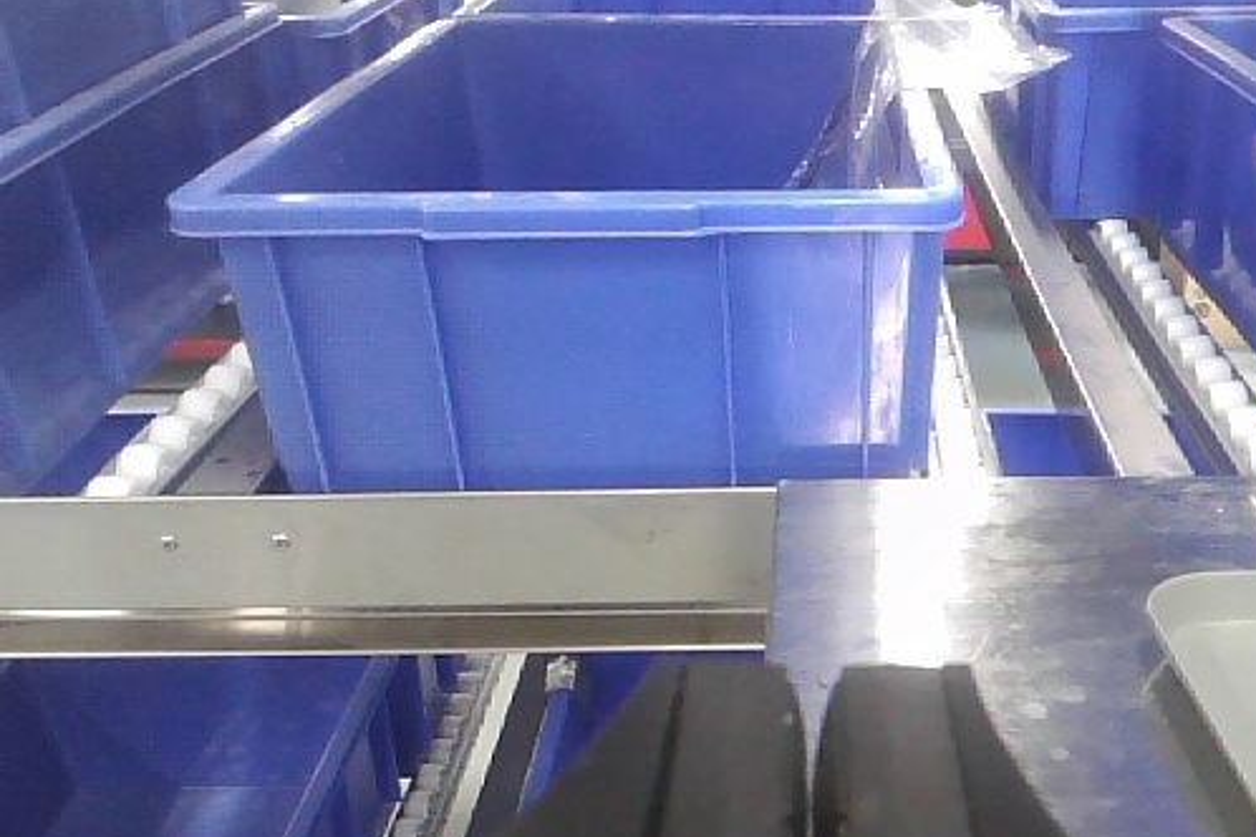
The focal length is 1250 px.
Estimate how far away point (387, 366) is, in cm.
58.9
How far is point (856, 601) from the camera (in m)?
0.466
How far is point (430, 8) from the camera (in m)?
1.240
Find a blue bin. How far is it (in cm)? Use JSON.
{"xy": [523, 263], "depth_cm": 56.1}
